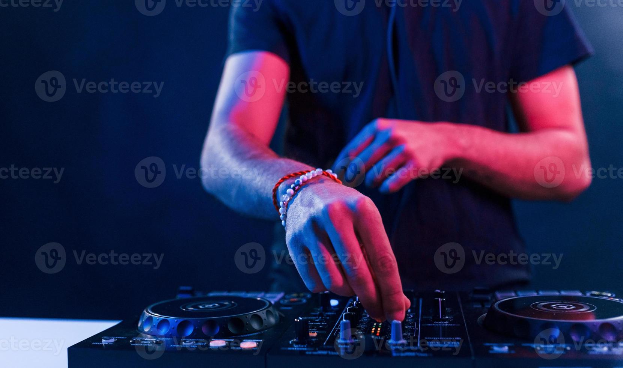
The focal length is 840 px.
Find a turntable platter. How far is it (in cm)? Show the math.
Position in the image: (208, 317)
Edge pixels: (139, 320), (278, 313)
Apparent size = sqrt((278 - 139)^2 + (320 - 313)^2) = 139 px
Physical size ≈ 12.9 cm
Distance = focal length * physical size / apparent size = 840 * 12.9 / 139 = 78.0 cm
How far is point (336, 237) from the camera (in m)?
0.765
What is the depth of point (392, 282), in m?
0.767
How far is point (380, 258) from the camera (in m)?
0.772
